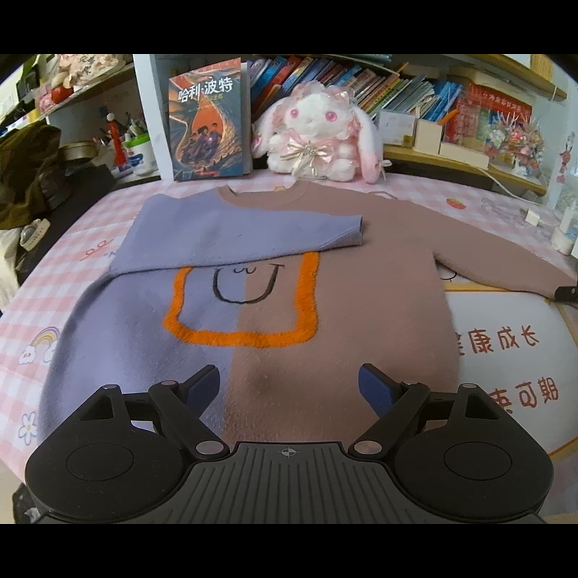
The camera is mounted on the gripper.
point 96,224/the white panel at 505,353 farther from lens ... point 96,224
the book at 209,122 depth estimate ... 40 centimeters
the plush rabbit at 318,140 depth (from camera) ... 38 centimeters
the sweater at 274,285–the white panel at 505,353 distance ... 23 centimeters
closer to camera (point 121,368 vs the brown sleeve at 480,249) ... point 121,368
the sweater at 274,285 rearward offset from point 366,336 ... 4 centimeters
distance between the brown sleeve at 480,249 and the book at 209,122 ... 48 centimeters
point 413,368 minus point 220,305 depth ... -5 centimeters
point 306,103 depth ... 35 centimeters
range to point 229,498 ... 4 centimeters
